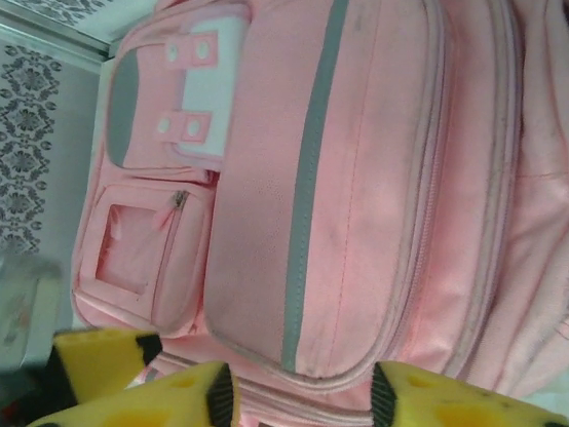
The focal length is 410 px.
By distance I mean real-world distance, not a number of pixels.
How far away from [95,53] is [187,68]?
389mm

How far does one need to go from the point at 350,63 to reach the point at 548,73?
0.088 meters

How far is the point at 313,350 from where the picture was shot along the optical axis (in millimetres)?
195

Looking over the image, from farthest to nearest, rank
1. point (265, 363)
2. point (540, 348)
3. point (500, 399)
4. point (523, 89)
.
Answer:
1. point (265, 363)
2. point (523, 89)
3. point (540, 348)
4. point (500, 399)

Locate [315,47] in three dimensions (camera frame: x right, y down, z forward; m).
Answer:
(0.018, -0.093, 0.228)

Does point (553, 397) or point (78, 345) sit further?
point (78, 345)

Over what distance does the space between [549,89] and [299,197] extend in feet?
0.394

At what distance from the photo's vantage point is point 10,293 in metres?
0.155

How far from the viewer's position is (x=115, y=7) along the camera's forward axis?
514 millimetres

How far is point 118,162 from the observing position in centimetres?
37.3

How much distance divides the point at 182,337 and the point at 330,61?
21.2 centimetres

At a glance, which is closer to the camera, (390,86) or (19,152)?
(390,86)

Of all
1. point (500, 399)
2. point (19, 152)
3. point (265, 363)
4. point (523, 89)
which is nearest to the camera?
point (500, 399)

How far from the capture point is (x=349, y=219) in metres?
0.187

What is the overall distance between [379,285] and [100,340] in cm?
17.3

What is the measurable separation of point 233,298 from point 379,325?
0.343 ft

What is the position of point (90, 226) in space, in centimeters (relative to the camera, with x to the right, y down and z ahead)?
(-17.9, 1.2, 38.0)

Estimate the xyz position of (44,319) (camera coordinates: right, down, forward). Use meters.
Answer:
(-0.098, 0.044, 0.166)

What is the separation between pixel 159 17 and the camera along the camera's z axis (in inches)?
14.55

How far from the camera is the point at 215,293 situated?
262 millimetres

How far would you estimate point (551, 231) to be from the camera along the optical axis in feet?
0.505

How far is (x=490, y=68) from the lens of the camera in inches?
6.95

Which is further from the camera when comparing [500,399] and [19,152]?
[19,152]
